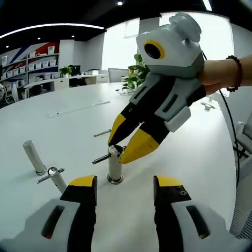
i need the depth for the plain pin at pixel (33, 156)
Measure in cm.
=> 12.8 centimeters
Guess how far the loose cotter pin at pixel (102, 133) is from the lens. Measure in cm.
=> 28.1 centimeters
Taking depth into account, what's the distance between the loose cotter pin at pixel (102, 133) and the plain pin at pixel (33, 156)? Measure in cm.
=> 17.8 centimeters
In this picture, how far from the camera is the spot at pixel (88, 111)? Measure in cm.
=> 40.6 centimeters
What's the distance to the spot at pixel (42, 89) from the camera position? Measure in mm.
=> 2908 millimeters
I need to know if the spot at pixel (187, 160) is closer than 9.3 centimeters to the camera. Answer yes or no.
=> No
